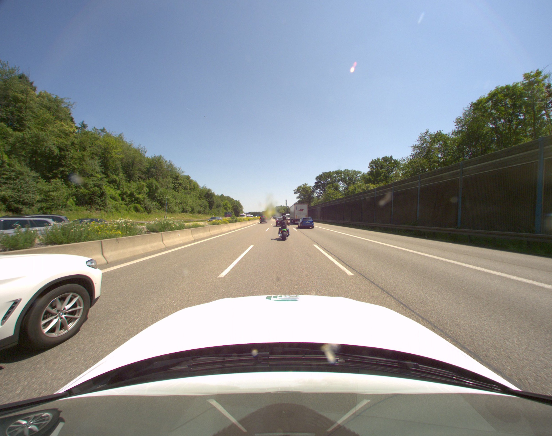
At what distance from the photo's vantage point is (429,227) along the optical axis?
46.7ft

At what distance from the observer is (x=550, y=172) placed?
892 cm

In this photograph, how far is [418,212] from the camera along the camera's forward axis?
57.4ft

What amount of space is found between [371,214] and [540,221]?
17108 millimetres

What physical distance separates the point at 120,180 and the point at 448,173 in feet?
207

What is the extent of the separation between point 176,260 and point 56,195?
118ft

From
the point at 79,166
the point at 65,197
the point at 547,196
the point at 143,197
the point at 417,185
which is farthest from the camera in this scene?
the point at 143,197

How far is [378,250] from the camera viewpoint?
904cm

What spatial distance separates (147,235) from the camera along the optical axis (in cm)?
945

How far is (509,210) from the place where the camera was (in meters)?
10.5

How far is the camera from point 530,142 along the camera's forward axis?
383 inches

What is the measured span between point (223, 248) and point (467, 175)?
15373 mm

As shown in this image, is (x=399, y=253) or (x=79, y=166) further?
(x=79, y=166)

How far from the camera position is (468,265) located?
6129mm

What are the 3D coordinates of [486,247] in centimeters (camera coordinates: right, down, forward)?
(946, 138, 948)

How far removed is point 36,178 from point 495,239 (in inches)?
1874

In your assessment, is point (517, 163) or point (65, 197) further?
point (65, 197)

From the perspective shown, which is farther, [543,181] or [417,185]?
[417,185]

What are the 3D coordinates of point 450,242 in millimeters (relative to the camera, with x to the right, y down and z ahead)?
(9456, 1385, 11411)

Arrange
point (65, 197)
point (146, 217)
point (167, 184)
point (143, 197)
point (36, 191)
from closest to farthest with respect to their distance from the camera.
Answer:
1. point (36, 191)
2. point (65, 197)
3. point (146, 217)
4. point (143, 197)
5. point (167, 184)

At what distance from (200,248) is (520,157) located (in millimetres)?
16505

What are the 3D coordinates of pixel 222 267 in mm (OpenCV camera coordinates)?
(-1739, 1530, 6269)

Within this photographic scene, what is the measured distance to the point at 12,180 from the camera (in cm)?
2605
